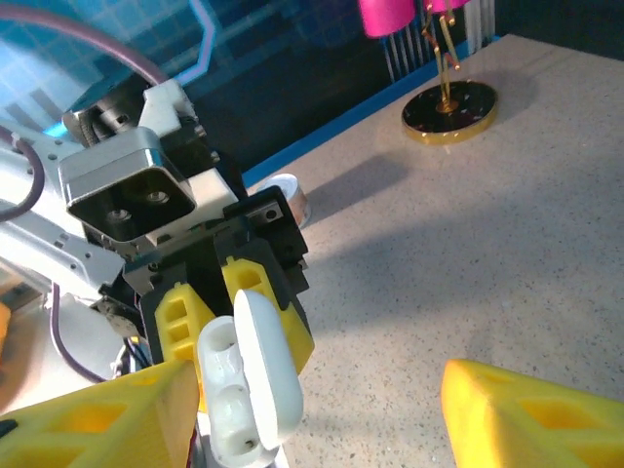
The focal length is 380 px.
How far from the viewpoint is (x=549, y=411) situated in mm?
71

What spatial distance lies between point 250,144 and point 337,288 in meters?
0.40

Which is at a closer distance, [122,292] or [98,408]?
[98,408]

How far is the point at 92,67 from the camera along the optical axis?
1.931 feet

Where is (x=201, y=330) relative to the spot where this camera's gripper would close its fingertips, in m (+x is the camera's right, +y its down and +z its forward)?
(-0.052, 0.007, 0.079)

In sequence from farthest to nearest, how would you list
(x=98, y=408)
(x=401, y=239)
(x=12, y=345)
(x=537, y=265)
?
(x=12, y=345) > (x=401, y=239) > (x=537, y=265) > (x=98, y=408)

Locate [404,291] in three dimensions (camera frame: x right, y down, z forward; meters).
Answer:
(0.110, 0.065, 0.464)

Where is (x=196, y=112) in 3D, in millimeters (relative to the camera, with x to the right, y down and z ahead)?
(-212, -227, 690)

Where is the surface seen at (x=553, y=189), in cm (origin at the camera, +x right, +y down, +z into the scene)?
(30.4, -6.1, 48.0)

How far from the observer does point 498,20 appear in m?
0.77

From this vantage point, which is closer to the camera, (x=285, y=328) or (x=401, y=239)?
(x=285, y=328)

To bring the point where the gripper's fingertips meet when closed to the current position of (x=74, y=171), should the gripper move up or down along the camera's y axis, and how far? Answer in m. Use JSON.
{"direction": "up", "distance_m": 0.061}

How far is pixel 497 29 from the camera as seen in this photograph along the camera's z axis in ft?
2.57

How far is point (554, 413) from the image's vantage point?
0.07 m

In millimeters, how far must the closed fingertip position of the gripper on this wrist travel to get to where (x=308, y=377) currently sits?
365

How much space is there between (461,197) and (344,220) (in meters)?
0.17

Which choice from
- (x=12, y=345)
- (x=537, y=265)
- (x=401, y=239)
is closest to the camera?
(x=537, y=265)

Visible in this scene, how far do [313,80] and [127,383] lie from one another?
74.5 centimetres

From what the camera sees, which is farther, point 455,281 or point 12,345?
point 12,345

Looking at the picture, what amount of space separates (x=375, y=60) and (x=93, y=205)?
29.13 inches

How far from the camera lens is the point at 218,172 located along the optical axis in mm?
207

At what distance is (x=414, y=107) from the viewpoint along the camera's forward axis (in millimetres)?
670

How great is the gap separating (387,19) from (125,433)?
68.8cm

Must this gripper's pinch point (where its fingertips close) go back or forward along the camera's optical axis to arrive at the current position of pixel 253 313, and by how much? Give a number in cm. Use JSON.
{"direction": "forward", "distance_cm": 4.9}

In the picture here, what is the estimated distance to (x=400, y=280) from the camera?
18.73 inches

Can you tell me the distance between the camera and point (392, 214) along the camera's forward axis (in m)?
0.55

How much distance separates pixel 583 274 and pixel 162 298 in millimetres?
417
